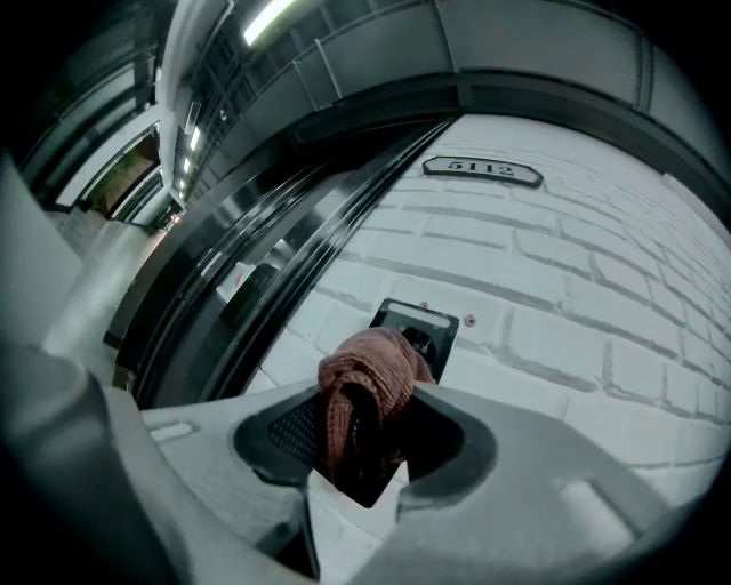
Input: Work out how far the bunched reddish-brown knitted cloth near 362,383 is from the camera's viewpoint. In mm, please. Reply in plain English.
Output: As far as I can tell, the bunched reddish-brown knitted cloth near 362,383 is 73mm from the camera.
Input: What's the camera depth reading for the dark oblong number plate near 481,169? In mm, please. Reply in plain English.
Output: The image puts the dark oblong number plate near 481,169 at a depth of 285mm.
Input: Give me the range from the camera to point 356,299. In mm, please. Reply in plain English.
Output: Relative to the camera, point 356,299 sits at a depth of 205mm.
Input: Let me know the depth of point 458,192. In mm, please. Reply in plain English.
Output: Point 458,192 lies at roughly 266mm from the camera.
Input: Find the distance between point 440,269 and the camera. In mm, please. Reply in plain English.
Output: The z-distance from the camera to point 440,269 is 194mm.
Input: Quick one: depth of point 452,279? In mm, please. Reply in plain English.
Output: Point 452,279 appears at a camera distance of 181mm.
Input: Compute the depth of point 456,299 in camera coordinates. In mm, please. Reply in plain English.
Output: Point 456,299 appears at a camera distance of 168mm.
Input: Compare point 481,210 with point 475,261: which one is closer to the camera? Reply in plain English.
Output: Depth-wise, of point 481,210 and point 475,261, the nearer is point 475,261.
